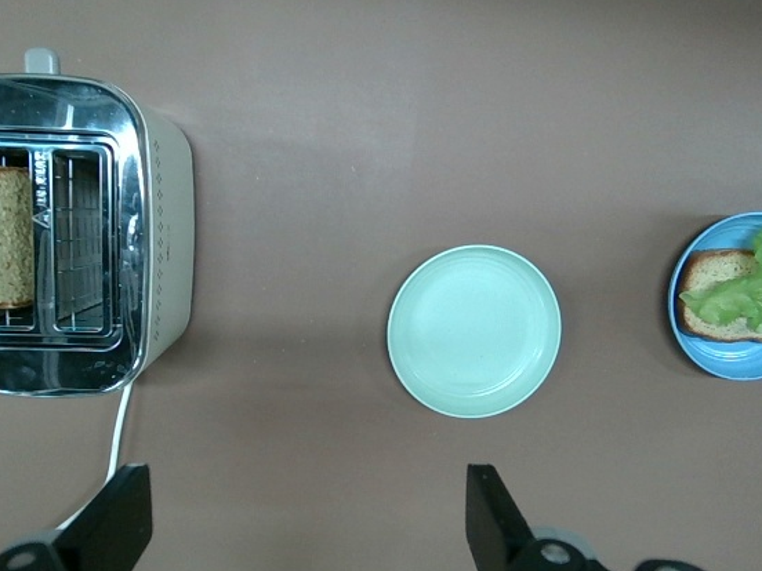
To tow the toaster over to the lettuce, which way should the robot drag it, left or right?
Right

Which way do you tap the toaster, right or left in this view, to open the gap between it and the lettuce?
Left

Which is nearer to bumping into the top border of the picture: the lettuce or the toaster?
The toaster

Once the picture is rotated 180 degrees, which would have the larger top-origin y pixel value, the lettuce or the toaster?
The toaster

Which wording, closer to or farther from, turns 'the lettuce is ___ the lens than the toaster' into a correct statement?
Farther from

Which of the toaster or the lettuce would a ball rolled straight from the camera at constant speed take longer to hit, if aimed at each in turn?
The lettuce

